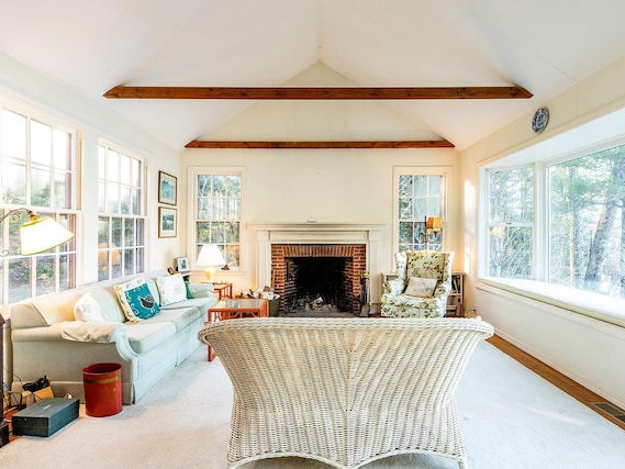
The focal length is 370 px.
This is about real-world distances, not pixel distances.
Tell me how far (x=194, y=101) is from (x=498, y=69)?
349 centimetres

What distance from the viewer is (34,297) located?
299cm

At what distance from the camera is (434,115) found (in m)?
5.09

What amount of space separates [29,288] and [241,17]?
3.06m

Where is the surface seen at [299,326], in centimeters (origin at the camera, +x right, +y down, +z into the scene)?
(-6, 42, 168)

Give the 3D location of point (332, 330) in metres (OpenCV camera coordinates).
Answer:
(0.09, 0.43, 1.67)

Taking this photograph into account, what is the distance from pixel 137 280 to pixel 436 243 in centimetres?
420

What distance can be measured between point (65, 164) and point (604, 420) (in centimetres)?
470

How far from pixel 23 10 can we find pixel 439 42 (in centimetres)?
337

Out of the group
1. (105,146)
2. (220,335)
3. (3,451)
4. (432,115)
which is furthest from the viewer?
(432,115)

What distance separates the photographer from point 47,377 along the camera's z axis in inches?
107

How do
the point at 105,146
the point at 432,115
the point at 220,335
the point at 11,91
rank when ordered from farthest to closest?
the point at 432,115 → the point at 105,146 → the point at 11,91 → the point at 220,335

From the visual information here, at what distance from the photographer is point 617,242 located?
3.32 meters

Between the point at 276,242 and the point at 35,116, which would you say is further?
the point at 276,242

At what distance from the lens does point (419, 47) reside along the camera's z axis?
151 inches

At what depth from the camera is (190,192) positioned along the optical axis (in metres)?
5.74

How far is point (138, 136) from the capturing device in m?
4.53

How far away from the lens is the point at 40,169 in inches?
121

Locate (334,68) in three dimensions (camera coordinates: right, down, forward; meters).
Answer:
(0.33, -2.44, 5.41)

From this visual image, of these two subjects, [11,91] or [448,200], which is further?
[448,200]

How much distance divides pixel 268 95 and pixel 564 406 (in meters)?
3.67

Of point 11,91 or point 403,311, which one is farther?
point 403,311

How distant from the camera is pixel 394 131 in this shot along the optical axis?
5.59 meters
